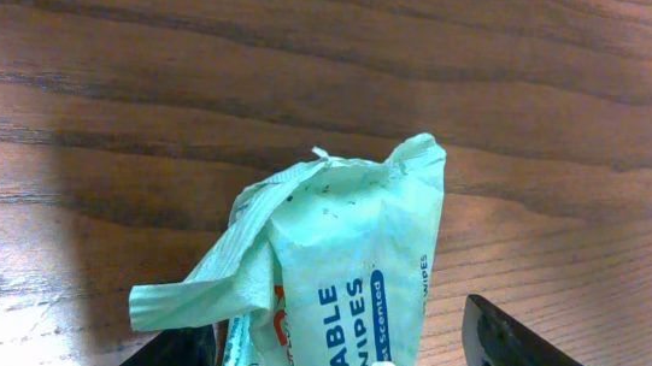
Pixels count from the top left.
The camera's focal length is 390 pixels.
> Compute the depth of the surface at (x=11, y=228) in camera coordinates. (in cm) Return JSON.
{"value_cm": 8.5}
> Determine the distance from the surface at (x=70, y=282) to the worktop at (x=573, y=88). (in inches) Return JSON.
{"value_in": 6.5}
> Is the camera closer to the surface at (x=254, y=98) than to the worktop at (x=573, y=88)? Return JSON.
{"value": true}
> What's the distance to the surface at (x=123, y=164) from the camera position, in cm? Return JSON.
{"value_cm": 9.1}
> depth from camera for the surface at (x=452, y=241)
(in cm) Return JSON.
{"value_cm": 12.9}
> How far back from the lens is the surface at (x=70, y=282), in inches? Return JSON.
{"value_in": 3.5}
